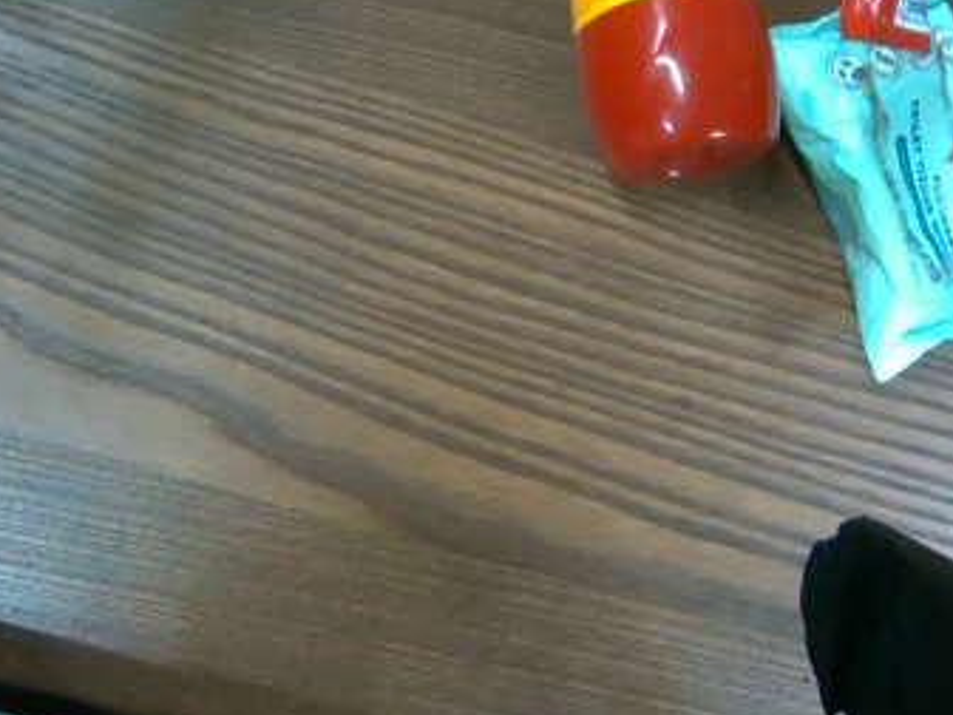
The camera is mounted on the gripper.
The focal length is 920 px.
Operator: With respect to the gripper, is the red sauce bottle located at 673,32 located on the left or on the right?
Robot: right
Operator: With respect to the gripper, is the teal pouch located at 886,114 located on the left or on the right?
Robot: right
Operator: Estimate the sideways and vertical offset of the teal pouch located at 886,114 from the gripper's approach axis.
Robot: 0.171 meters right, 0.025 meters down
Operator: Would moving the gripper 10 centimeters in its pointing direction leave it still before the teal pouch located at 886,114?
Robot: yes
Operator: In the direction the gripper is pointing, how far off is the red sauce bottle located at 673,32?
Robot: 0.213 meters
